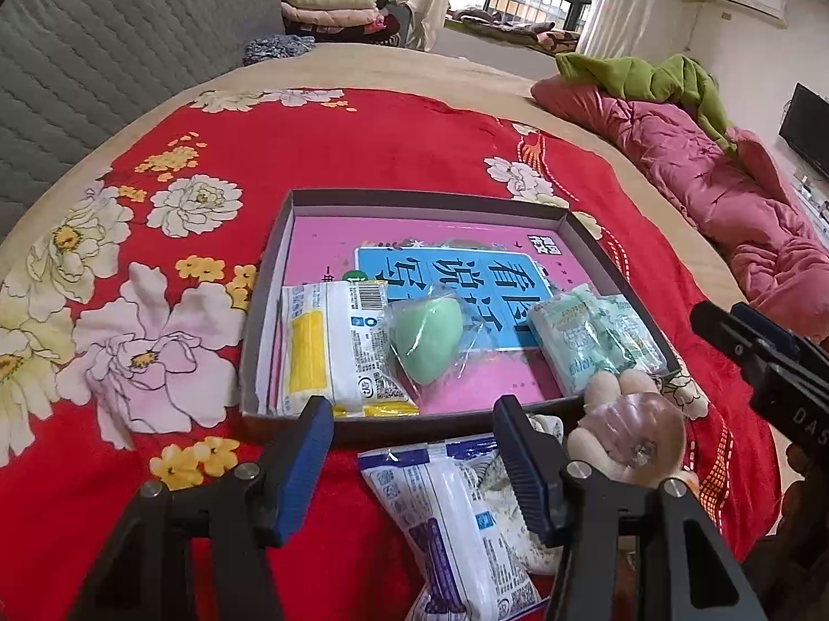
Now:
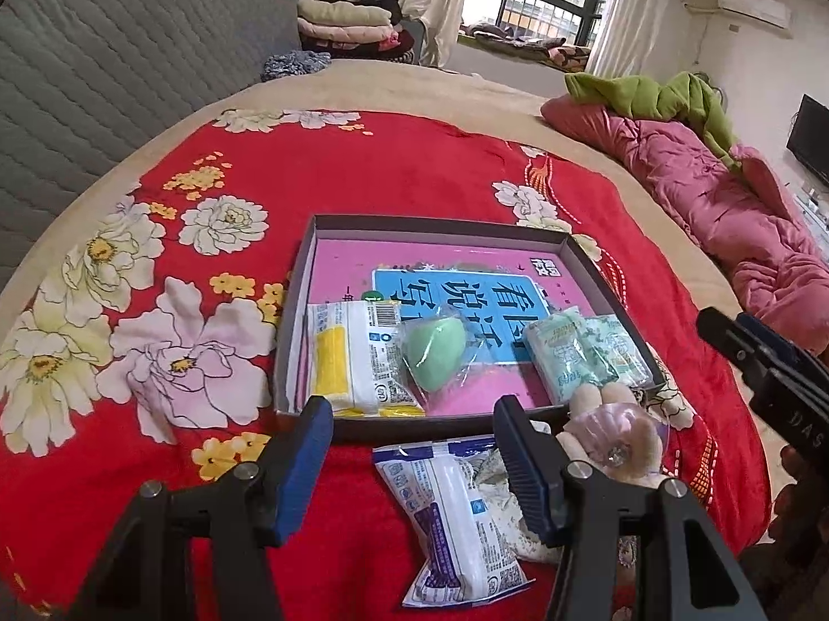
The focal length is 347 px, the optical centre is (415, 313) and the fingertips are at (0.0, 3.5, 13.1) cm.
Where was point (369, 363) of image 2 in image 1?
[351, 351]
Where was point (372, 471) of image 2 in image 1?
[358, 480]
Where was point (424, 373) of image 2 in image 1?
[416, 363]
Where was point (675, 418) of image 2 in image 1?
[689, 407]
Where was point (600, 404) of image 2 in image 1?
[619, 395]
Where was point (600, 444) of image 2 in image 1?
[622, 440]
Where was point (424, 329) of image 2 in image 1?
[415, 311]
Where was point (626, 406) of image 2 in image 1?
[649, 396]
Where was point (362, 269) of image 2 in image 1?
[343, 247]
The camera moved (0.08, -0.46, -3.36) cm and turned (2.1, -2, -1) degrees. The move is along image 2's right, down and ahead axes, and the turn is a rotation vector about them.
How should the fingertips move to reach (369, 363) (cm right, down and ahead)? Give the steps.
In image 1: (351, 351)
Lens distortion: small
Without the rotation = (351, 351) rotated by (-2.1, 2, 1) degrees = (362, 363)
Shift in x = 362 − 369 = -7 px, too small to triangulate
Depth by eye ≈ 22.7 cm
Right of the camera = (x − centre x) × depth ÷ focal length = (369 − 415) × 22.7 ÷ 347 = -3.0 cm
Down from the camera = (y − centre y) × depth ÷ focal length = (363 − 313) × 22.7 ÷ 347 = 3.3 cm
From the fingertips = (right, down, depth) − fingertips = (-3.0, 3.3, 22.7) − (0.0, 3.5, 13.1) = (-3.0, -0.2, 9.6) cm
Would the fingertips close on that exact spot? no
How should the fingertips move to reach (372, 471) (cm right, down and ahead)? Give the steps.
In image 1: (358, 480)
Lens distortion: large, but it mostly cancels out here
Without the rotation = (358, 480) rotated by (-2.1, 2, 1) degrees = (366, 494)
Shift in y = 494 − 471 = 23 px
Pixels from centre = 494 − 313 = 181 px
Depth = (focal length × move down − pixels from centre × move ahead) ÷ shift = (347 × (-0.46) − 181 × (-3.36)) ÷ 23 = (-159.62 − (-608.16)) ÷ 23 = 448.54 ÷ 23 = 19.5 cm
Right of the camera ≈ -2.6 cm
Down from the camera ≈ 9.7 cm
From the fingertips = (right, down, depth) − fingertips = (-2.6, 9.7, 19.5) − (0.0, 3.5, 13.1) = (-2.6, 6.2, 6.4) cm
Would the fingertips close on that exact spot? no
